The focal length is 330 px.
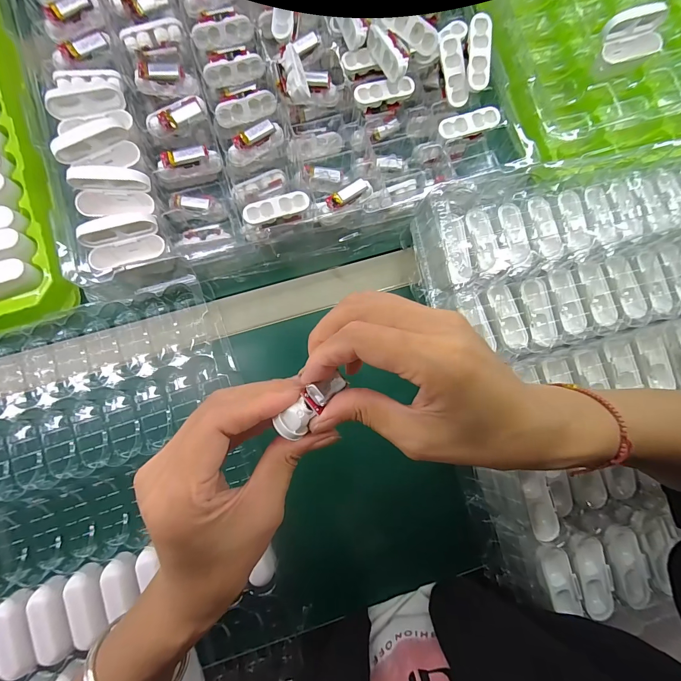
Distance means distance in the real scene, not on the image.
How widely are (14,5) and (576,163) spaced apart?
0.547 meters

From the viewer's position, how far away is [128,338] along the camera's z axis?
0.341 meters

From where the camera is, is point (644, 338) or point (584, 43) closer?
point (644, 338)

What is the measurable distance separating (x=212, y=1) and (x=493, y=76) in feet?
1.001

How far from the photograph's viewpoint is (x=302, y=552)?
0.339 metres

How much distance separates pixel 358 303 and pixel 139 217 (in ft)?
0.802

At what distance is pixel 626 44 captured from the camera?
1.227 ft

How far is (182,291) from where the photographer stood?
1.147 ft

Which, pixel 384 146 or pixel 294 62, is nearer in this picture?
pixel 294 62

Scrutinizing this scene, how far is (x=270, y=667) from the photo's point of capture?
0.948 feet

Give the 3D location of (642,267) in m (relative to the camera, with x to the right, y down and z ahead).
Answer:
(0.295, -0.069, 0.335)

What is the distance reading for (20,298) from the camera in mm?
323

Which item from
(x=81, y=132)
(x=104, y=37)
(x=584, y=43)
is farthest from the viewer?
(x=584, y=43)

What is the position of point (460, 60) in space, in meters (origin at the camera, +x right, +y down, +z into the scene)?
(0.119, -0.278, 0.349)

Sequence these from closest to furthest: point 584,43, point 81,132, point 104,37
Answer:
point 81,132 < point 104,37 < point 584,43

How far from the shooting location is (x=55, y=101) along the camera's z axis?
1.012 feet

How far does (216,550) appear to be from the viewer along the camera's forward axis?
15.1 cm

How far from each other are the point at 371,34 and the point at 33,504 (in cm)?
56.0

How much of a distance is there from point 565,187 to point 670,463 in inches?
9.83

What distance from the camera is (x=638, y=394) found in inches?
8.83

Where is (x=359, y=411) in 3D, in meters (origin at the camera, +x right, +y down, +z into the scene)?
(0.010, 0.037, 0.170)

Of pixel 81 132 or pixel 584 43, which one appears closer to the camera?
pixel 81 132

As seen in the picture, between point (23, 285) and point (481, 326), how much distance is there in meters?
0.441
